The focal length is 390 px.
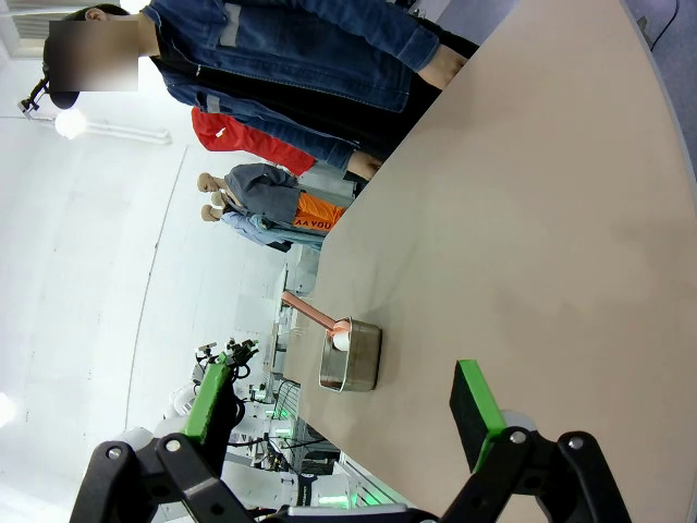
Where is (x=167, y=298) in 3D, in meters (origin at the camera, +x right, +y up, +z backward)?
(-2.150, -0.354, -4.300)

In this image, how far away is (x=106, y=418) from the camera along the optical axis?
375.0 cm

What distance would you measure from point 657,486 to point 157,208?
4.994m

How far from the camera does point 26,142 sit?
12.152 ft

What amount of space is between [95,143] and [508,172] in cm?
525.7

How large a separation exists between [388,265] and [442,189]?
0.629 feet

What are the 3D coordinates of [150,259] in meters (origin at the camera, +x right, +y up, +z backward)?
(-2.354, 0.095, -4.264)

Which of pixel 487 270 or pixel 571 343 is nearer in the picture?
pixel 571 343

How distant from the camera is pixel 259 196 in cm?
347.2

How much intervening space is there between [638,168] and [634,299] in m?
0.091

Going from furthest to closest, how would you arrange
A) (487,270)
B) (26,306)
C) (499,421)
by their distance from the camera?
1. (26,306)
2. (487,270)
3. (499,421)

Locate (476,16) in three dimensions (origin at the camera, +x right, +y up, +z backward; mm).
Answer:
(834, 1650, -2130)

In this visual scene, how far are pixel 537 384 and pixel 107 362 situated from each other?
15.569 feet

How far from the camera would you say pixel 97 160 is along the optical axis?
161.53 inches

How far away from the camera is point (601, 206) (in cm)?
25.0

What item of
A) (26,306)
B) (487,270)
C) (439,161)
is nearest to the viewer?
(487,270)

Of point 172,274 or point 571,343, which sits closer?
point 571,343

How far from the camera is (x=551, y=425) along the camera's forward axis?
255 millimetres

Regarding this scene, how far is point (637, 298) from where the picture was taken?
0.678 ft

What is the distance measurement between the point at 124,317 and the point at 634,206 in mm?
4776

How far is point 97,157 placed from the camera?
13.462ft

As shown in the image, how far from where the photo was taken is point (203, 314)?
447.7 cm

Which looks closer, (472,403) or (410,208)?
(472,403)
